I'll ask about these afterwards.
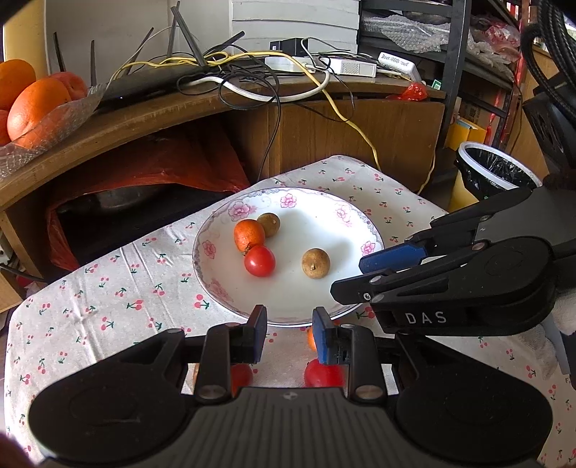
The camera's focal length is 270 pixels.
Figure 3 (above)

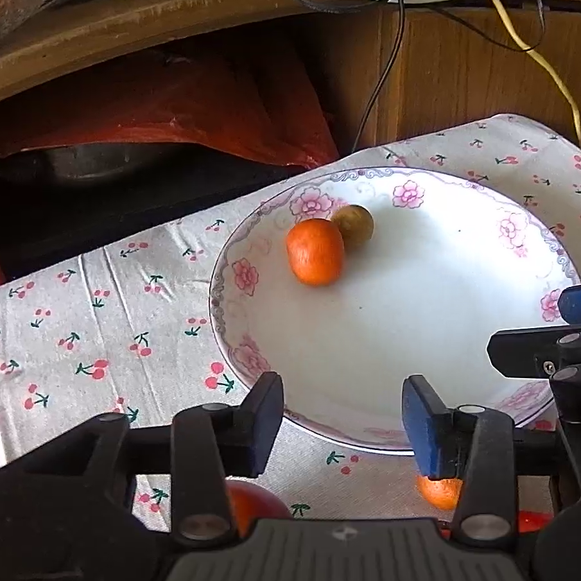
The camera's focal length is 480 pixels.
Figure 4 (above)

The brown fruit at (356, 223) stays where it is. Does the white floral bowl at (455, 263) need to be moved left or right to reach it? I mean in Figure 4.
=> Left.
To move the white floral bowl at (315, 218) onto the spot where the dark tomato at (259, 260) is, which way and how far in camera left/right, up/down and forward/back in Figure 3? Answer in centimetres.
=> 5.7 centimeters to the left, 4.6 centimeters down and 6.8 centimeters back.
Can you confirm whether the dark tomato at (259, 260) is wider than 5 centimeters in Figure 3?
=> No.
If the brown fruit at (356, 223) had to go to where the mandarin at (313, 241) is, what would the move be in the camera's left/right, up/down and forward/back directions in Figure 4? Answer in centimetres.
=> 2.2 centimeters to the left, 1.1 centimeters down and 2.1 centimeters back.
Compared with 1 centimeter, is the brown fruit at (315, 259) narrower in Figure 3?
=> No.
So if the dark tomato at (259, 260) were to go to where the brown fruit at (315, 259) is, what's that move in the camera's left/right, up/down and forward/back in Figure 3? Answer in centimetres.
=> 5.1 centimeters to the right, 0.2 centimeters up and 0.4 centimeters forward.
